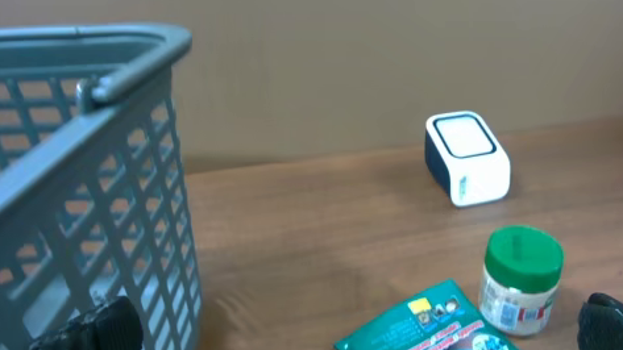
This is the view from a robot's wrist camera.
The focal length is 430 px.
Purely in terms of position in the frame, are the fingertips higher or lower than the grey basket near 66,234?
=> Lower
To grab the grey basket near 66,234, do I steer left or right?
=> Left
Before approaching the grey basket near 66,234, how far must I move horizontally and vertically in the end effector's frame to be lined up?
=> Left by 13.1 cm, then down by 3.8 cm
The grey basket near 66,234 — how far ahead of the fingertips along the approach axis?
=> About 8.5 cm
